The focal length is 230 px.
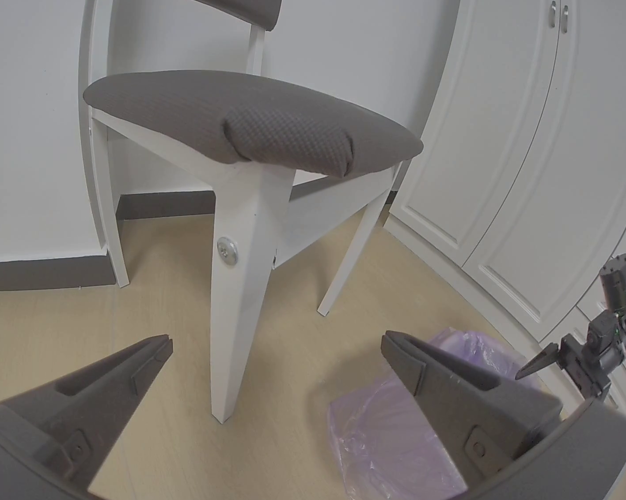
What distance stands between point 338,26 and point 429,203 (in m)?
0.72

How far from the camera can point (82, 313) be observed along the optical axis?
319 millimetres

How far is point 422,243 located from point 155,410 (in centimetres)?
100.4

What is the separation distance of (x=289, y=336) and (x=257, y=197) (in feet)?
1.49

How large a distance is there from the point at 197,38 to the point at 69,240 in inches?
22.82

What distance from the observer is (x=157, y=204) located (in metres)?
0.61

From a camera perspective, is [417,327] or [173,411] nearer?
[173,411]

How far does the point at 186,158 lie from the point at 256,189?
0.05m

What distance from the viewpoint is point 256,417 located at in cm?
33.3

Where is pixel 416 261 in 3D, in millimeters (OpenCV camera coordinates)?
(428, 54, 925)

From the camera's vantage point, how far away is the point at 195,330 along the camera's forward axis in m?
0.41

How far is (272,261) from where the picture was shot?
0.12 meters

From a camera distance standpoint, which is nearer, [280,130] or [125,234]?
[280,130]

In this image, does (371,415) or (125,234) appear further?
(125,234)

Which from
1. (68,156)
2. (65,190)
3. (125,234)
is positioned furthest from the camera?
(125,234)

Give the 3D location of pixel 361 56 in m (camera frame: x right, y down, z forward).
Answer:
(0.209, -0.702, 0.672)

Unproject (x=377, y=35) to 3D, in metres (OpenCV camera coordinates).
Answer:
(0.283, -0.792, 0.643)

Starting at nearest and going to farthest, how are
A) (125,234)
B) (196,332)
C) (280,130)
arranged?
(280,130), (196,332), (125,234)

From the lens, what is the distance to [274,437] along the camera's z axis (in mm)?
317

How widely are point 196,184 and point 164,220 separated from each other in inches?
6.37

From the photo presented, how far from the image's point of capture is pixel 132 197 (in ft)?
1.78

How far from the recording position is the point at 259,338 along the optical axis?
456 millimetres

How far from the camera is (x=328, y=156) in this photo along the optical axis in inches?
2.79
